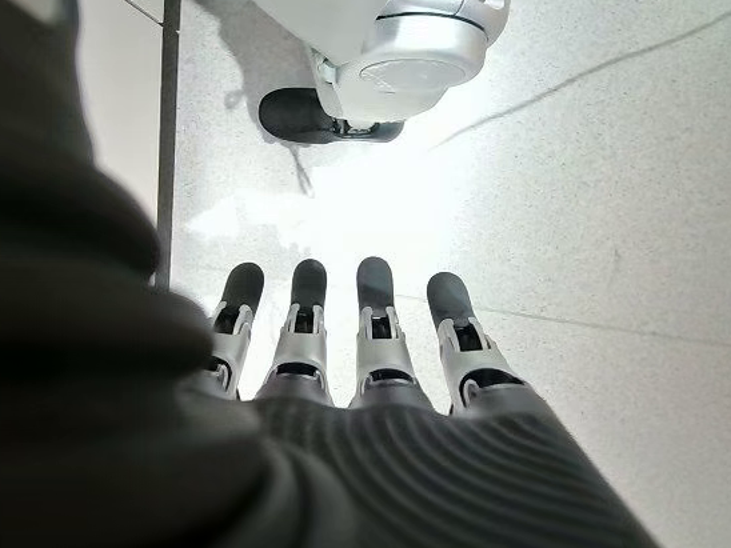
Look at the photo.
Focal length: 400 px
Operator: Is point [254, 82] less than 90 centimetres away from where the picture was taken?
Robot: yes
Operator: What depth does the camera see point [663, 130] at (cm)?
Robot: 50.6
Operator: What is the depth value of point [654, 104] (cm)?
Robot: 50.1
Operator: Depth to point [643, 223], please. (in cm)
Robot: 52.5
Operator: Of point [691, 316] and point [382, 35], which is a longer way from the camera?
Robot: point [691, 316]
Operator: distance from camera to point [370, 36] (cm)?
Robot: 21.0
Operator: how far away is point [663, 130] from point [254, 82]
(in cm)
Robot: 48.7
